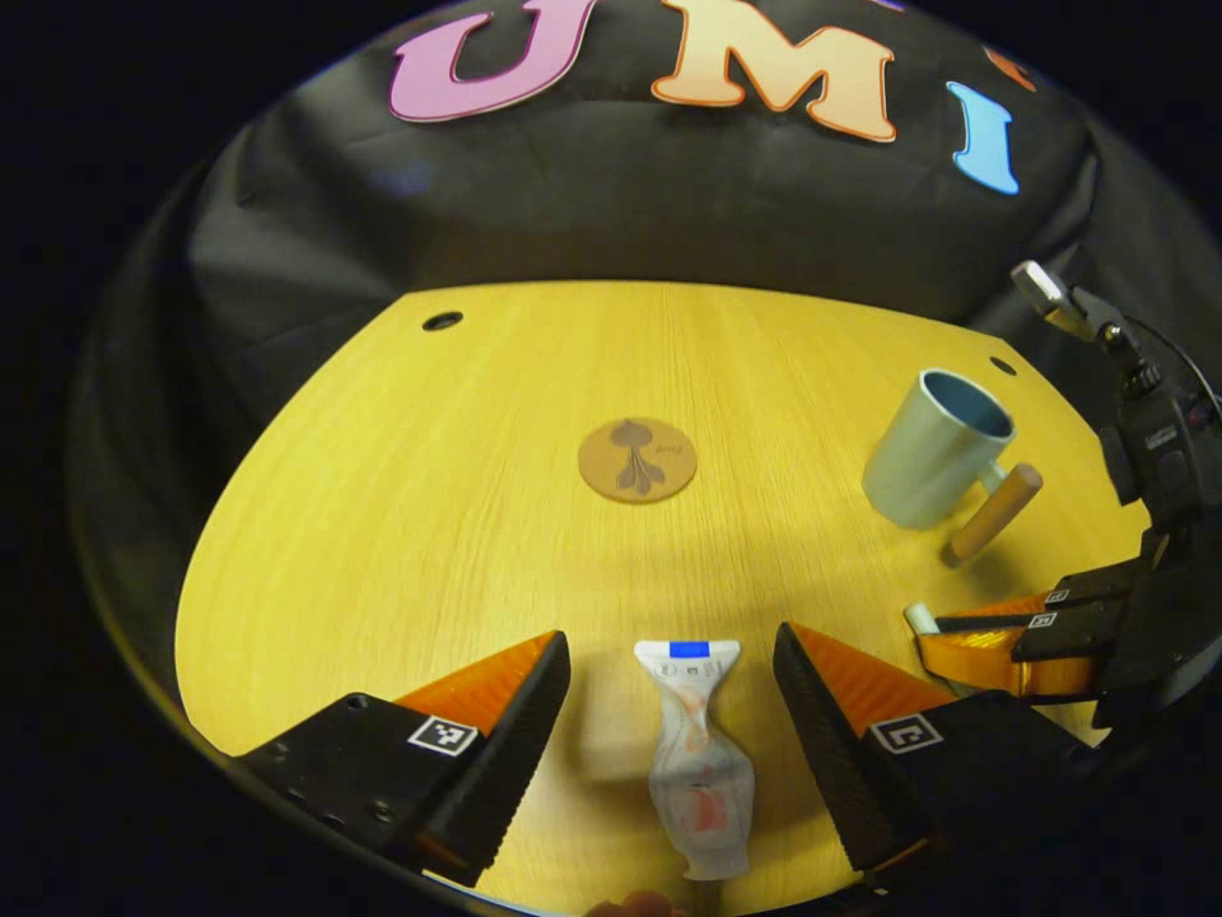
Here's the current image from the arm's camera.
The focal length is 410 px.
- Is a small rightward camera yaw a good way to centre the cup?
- Yes
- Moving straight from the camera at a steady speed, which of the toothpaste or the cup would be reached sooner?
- The toothpaste
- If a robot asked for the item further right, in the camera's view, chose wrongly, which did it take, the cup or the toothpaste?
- The toothpaste
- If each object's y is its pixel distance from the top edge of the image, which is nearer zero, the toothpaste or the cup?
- The cup
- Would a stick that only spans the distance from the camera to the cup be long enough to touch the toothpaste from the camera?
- Yes
